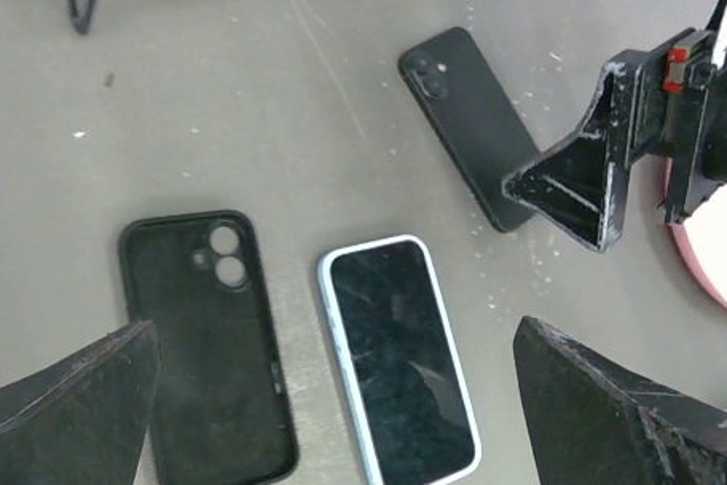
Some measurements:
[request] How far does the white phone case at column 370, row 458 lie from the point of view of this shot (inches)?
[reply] ~14.1 inches
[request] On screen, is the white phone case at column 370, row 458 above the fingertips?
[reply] no
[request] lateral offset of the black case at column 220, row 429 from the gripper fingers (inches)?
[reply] left 2.4 inches
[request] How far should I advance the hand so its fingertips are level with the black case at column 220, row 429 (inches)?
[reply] ~2.4 inches
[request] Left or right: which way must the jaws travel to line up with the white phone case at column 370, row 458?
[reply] right
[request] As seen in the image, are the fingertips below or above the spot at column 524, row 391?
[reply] above
